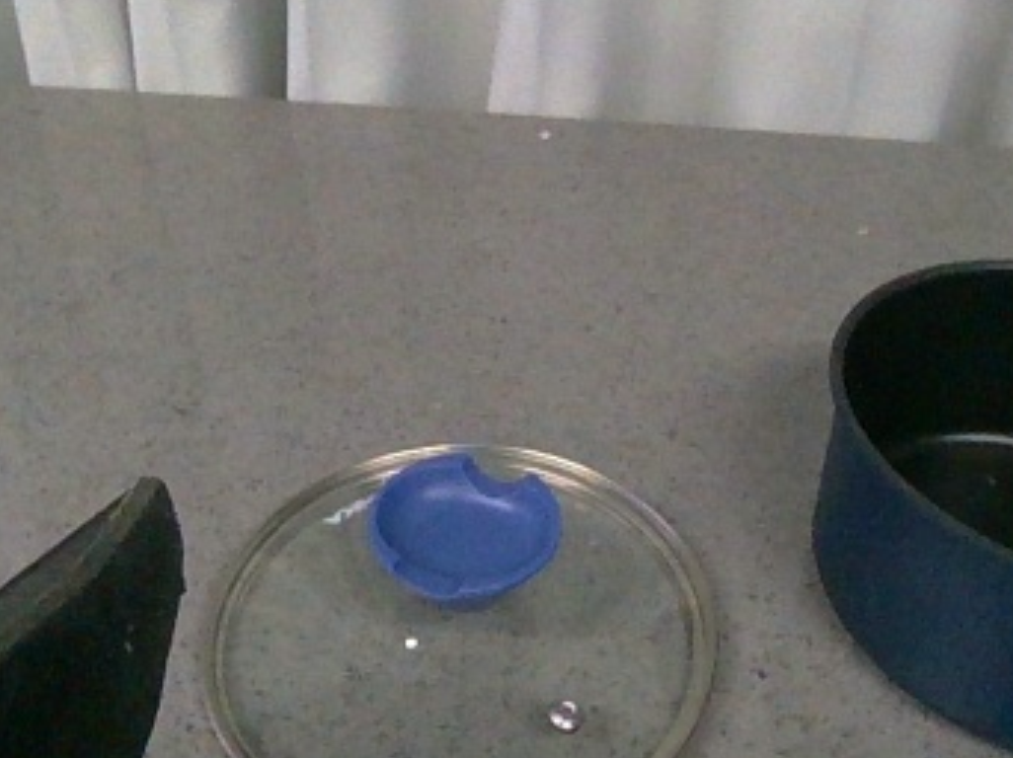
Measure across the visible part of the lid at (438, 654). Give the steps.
Actual size ≈ 16.6 cm
Opposite edges: (205, 654), (715, 654)
Size in the image = 715 - 205 = 510 px
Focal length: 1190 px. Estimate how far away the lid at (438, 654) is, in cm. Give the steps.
Depth = focal length × actual size / size in the image = 1190 × 16.6 / 510 = 38.7 cm
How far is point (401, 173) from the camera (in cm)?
68.5
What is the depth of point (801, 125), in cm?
73.5
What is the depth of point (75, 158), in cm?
69.7
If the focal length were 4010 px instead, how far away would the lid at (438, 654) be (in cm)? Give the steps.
Depth = focal length × actual size / size in the image = 4010 × 16.6 / 510 = 130.5 cm
